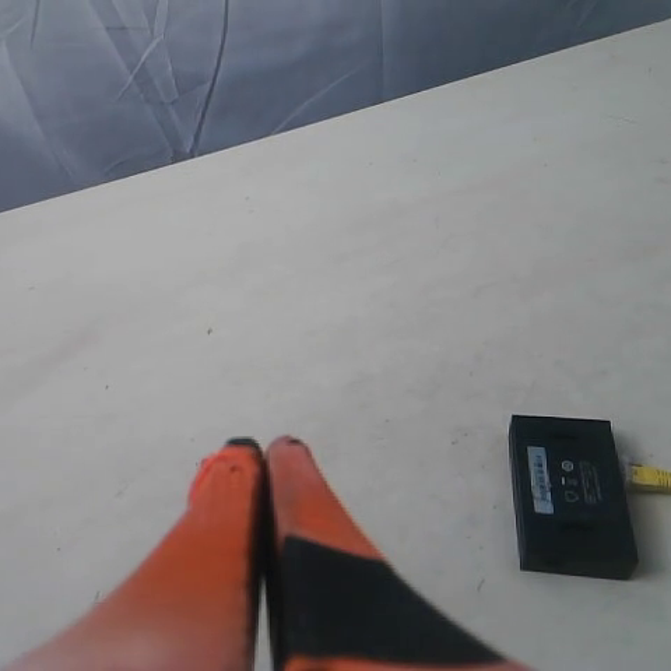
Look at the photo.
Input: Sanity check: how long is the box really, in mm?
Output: ~84 mm
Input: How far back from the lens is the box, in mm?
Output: ~365 mm
